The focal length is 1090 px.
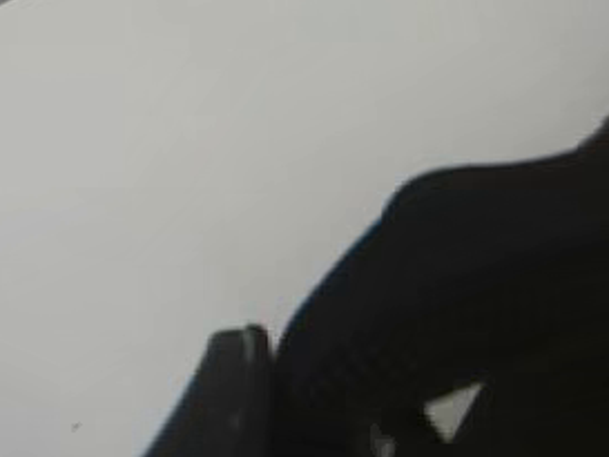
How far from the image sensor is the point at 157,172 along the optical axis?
38.3 cm

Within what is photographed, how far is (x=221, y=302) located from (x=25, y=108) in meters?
0.11

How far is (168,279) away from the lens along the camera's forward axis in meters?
0.36

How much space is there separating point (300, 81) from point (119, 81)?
2.70 inches

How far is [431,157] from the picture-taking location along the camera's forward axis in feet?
1.26

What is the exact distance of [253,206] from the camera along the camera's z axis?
0.37 meters

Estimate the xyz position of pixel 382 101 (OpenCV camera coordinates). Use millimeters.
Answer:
(29, -47, 400)

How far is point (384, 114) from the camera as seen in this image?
1.300 feet

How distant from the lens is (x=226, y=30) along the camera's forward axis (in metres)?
0.42

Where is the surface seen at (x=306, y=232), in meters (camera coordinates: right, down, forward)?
(0.001, 0.001, 0.367)

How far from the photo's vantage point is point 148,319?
1.141ft

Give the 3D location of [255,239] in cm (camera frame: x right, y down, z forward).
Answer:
(-1.6, 0.4, 36.5)

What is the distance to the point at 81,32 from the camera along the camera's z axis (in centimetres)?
42.6

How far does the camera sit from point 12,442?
32.3cm
